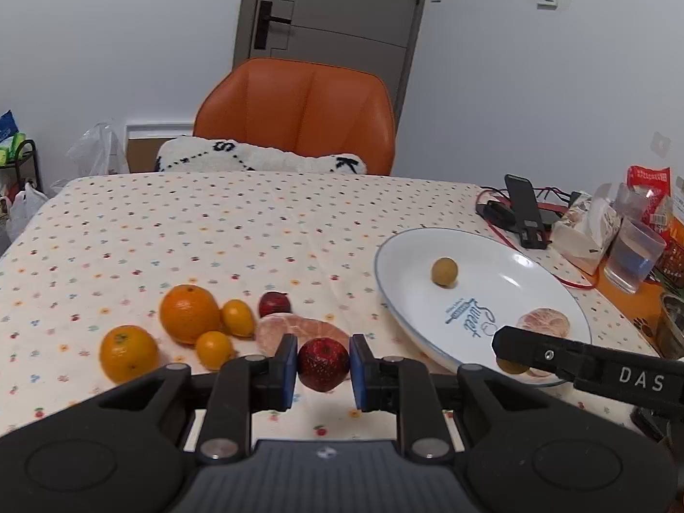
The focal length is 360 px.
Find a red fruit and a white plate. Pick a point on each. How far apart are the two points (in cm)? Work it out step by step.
Red fruit: at (322, 358), depth ≈ 13.5 cm
White plate: at (499, 286), depth ≈ 34.0 cm
Gap across the image ≈ 18.0 cm
Depth gap = 34.0 − 13.5 = 20.5 cm
Distance = √(gap across the image² + depth gap²) = √(18.0² + 20.5²) = 27.3 cm
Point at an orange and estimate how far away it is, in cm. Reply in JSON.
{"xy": [190, 313], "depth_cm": 22.0}
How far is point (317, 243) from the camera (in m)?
0.375
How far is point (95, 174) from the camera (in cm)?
129.0
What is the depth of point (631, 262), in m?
0.398
